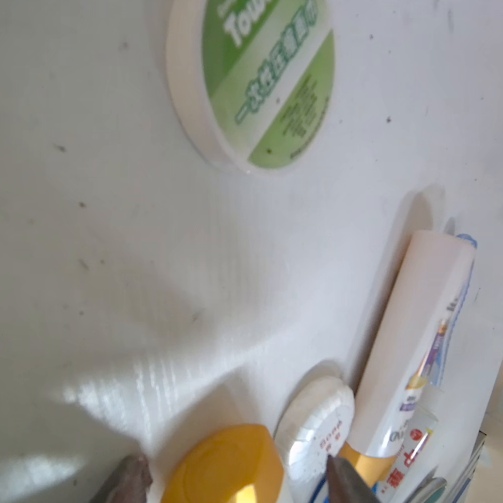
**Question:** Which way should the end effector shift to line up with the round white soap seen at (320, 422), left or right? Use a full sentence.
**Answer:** Aligning the TCP with the round white soap seen at (320, 422) requires a shift to the right.

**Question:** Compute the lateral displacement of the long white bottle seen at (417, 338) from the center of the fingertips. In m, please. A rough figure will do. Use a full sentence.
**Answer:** The side-to-side move that centers the gripper on the long white bottle seen at (417, 338) is 0.08 m to the right.

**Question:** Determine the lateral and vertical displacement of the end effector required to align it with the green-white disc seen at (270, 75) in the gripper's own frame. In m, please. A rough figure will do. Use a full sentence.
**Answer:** To center the green-white disc seen at (270, 75) on the tool axis, the gripper moves 0.01 m to the right and 0.09 m up.

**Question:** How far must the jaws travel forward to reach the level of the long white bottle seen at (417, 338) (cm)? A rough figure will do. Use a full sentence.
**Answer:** Moving straight along its axis, the tool tip reaches the level of the long white bottle seen at (417, 338) after 6 cm.

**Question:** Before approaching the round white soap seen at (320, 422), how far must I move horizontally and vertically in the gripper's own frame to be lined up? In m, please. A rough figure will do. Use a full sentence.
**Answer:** The in-plane displacement from the gripper axis to the round white soap seen at (320, 422) amounts to 0.03 m to the right and 0.02 m down.

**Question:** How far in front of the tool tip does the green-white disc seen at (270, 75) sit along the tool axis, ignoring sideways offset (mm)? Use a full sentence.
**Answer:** Ignoring sideways offset, the green-white disc seen at (270, 75) is ahead of the fingertips along the gripper's pointing direction by 24 mm.

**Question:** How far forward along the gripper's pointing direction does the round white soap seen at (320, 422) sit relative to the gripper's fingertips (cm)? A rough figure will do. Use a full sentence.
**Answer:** Along where the gripper points, the separation between its tips and the round white soap seen at (320, 422) is 4 cm.

